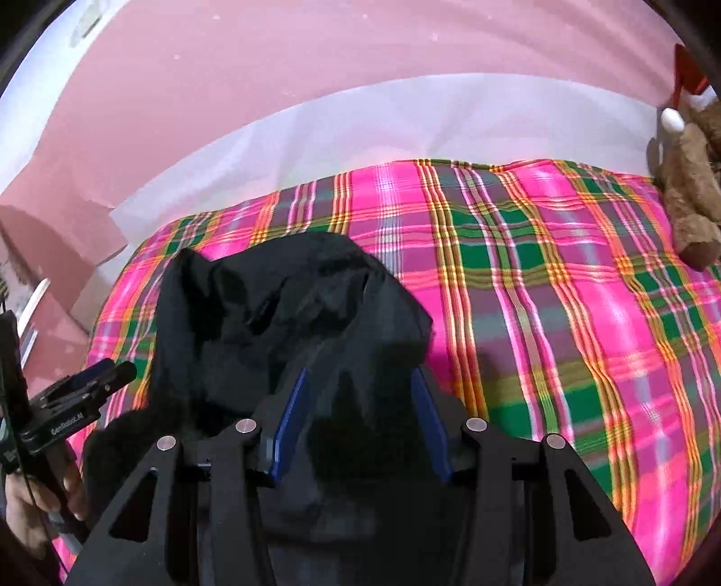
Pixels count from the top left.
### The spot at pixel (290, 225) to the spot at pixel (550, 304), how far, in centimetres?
Around 37.1 cm.

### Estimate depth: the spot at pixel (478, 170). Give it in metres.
Around 0.406 m.

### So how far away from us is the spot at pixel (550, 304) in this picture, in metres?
Around 0.242 m.

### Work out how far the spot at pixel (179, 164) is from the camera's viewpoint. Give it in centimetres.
Around 45.1 cm.

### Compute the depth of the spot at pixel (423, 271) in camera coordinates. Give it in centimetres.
Around 30.1 cm.

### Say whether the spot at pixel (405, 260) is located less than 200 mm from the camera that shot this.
No.

